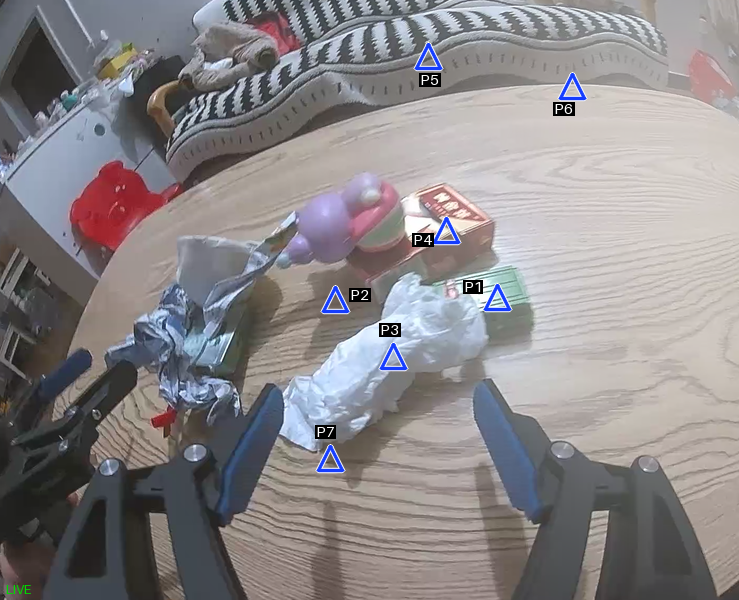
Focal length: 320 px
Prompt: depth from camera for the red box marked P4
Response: 19 cm

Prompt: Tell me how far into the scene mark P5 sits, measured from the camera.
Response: 61 cm

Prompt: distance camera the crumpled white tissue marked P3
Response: 14 cm

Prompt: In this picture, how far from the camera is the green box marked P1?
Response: 15 cm

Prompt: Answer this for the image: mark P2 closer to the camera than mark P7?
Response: no

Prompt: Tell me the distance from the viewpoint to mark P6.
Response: 29 cm

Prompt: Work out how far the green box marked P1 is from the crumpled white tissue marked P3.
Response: 6 cm

